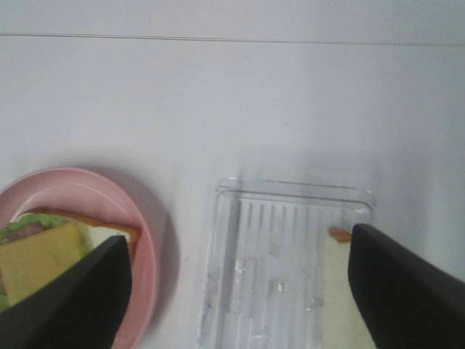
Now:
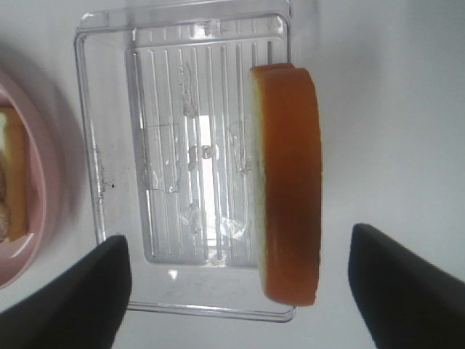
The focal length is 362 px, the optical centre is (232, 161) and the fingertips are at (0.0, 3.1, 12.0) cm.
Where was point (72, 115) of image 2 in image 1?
[175, 240]
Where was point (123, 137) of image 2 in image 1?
[220, 265]
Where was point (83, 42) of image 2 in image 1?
[219, 195]
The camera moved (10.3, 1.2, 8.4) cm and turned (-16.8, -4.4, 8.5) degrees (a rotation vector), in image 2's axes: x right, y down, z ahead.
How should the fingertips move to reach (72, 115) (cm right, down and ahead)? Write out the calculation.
In image 1: (175, 240)
Lens distortion: small
Without the rotation = (175, 240) rotated by (16.8, 4.4, -8.5) degrees = (208, 138)
Shift in x = 208 - 72 = 136 px
Pixels from centre = 208 - 232 = -24 px
Depth = (focal length * move right - pixels from centre * move ahead) / shift = (362 * 10.3 - (-24) * 8.4) / 136 = (3728.6 - (-201.6)) / 136 = 3930.2 / 136 = 28.9 cm
Right of the camera = (x - centre x) * depth / focal length = (72 - 232) * 28.9 / 362 = -12.8 cm
Down from the camera = (y - centre y) * depth / focal length = (115 - 161) * 28.9 / 362 = -3.7 cm
From the fingertips = (right, down, depth) - fingertips = (-12.8, -3.7, 28.9) - (0.0, 3.1, 12.0) = (-12.8, -6.8, 16.9) cm
Would closing now pinch that exact spot? no
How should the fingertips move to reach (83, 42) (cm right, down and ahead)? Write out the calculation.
In image 1: (219, 195)
Lens distortion: small
Without the rotation = (219, 195) rotated by (16.8, 4.4, -8.5) degrees = (244, 88)
Shift in x = 244 - 83 = 161 px
Pixels from centre = 244 - 232 = 12 px
Depth = (focal length * move right - pixels from centre * move ahead) / shift = (362 * 10.3 - 12 * 8.4) / 161 = (3728.6 - 100.8) / 161 = 3627.8 / 161 = 22.5 cm
Right of the camera ~ -9.1 cm
Down from the camera ~ -7.3 cm
From the fingertips = (right, down, depth) - fingertips = (-9.1, -7.3, 22.5) - (0.0, 3.1, 12.0) = (-9.1, -10.4, 10.5) cm
Would closing now pinch that exact spot? no
